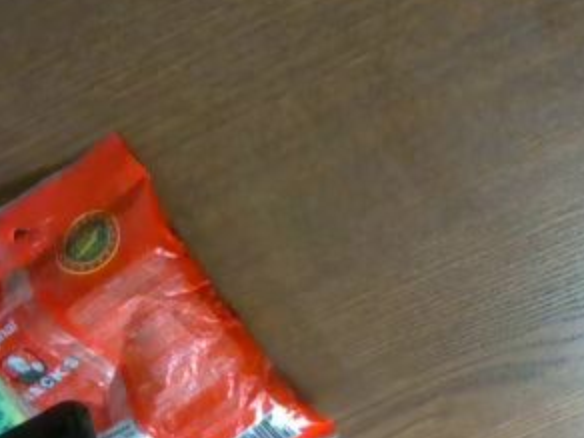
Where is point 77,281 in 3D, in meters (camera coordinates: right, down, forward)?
(-0.086, 0.025, 0.287)

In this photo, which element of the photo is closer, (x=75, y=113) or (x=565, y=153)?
(x=565, y=153)

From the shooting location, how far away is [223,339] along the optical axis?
29.0 centimetres

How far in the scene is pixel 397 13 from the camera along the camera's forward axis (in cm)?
27.3

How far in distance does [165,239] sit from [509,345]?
0.538 ft

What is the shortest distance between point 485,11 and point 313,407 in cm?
20.1

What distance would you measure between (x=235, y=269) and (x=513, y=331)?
0.438 ft

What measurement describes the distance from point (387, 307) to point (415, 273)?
21 mm

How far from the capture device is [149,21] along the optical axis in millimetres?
289

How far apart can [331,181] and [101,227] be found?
0.10m

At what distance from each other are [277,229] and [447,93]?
9.8 cm

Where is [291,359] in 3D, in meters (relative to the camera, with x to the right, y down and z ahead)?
(0.001, 0.066, 0.315)

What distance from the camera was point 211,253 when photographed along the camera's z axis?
1.013 feet

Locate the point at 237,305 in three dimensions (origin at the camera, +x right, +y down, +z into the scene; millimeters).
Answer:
(-24, 40, 312)

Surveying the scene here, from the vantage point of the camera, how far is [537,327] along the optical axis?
294mm

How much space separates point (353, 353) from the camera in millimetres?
310

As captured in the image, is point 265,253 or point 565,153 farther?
point 265,253

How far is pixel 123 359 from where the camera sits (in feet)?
0.96

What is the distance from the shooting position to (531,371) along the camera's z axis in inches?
11.80

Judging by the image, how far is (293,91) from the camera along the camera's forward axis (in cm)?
28.7
